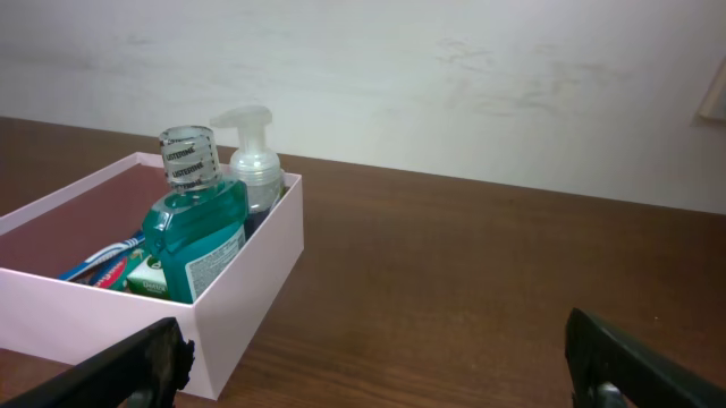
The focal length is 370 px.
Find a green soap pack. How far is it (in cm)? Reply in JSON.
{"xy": [144, 279], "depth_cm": 32.7}
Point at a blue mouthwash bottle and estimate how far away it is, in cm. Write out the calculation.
Pixel: (193, 227)
Endpoints: (153, 206), (243, 224)
Size in pixels = sqrt((243 - 153)^2 + (224 - 206)^2) = 92 px
Actual size: about 6.1 cm
Depth = focal length * actual size / size in pixels = 370 * 6.1 / 92 = 24.5 cm
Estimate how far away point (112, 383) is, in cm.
6.8
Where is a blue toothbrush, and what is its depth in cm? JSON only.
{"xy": [115, 248], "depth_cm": 36.1}
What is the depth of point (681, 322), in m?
0.35
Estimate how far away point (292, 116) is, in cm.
63.6
